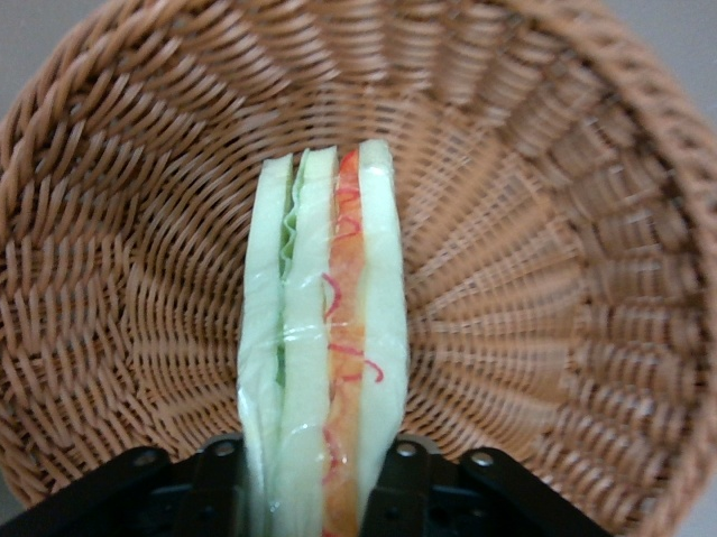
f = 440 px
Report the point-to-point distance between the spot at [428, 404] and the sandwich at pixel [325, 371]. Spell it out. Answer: nine centimetres
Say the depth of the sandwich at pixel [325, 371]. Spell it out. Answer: thirteen centimetres
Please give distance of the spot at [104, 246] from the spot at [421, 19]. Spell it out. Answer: sixteen centimetres
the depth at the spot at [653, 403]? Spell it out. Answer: seventeen centimetres
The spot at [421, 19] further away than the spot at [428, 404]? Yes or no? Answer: no
